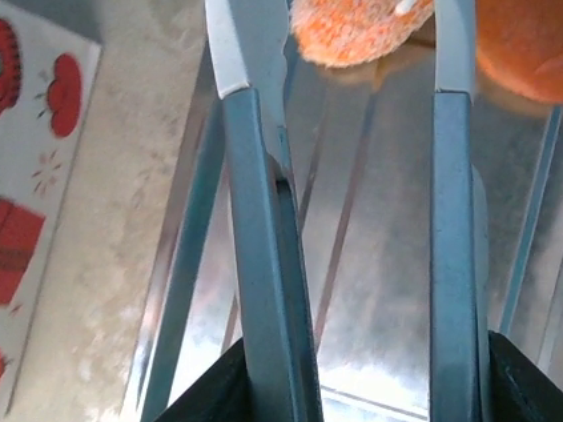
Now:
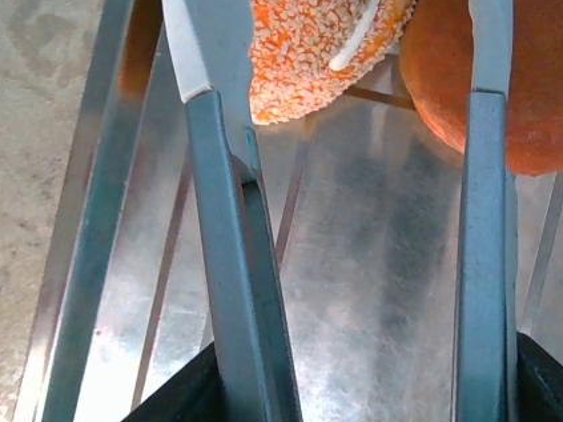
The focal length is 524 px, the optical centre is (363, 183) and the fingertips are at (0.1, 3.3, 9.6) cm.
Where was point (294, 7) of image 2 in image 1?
out of view
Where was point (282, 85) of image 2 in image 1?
[357, 28]
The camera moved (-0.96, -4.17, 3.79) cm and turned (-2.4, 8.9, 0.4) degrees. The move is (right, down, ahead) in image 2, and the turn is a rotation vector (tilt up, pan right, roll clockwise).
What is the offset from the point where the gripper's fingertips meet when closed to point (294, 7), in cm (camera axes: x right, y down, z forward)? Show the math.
Same point in image 1: out of view, so can't triangulate
Estimated depth ≈ 16.1 cm
Right of the camera = (x − centre x) × depth / focal length = (294 − 363) × 16.1 / 524 = -2.1 cm
Down from the camera = (y − centre y) × depth / focal length = (7 − 183) × 16.1 / 524 = -5.4 cm
From the fingertips = (right, down, depth) − fingertips = (-2.1, -5.4, 16.1) − (0.1, 3.3, 9.6) = (-2.2, -8.7, 6.5) cm
Would the fingertips close on that exact spot? no
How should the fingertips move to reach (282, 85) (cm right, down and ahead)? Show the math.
Same point in image 1: (357, 28)
Lens distortion: small
Without the rotation = (357, 28) rotated by (2.4, -8.9, -0.4) degrees = (273, 2)
Disparity in y = 2 − 85 = -83 px
Pixels from centre = 2 − 183 = -181 px
Depth = (focal length × move down − pixels from centre × move ahead) / disparity = (524 × (-4.17) − (-181) × 3.79) / (-83) = (-2185.08 − (-685.99)) / (-83) = -1499.09 / (-83) = 18.1 cm
Right of the camera = (x − centre x) × depth / focal length = (282 − 363) × 18.1 / 524 = -2.8 cm
Down from the camera = (y − centre y) × depth / focal length = (85 − 183) × 18.1 / 524 = -3.4 cm
From the fingertips = (right, down, depth) − fingertips = (-2.8, -3.4, 18.1) − (0.1, 3.3, 9.6) = (-2.9, -6.7, 8.5) cm
Would the fingertips close on that exact spot? no
